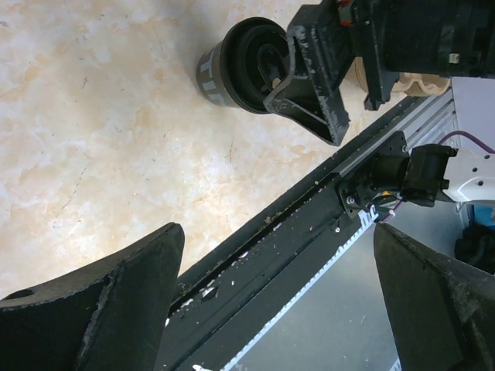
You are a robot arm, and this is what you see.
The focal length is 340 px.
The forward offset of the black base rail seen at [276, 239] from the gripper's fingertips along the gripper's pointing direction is 169mm.
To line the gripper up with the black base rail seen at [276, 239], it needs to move 1mm left.
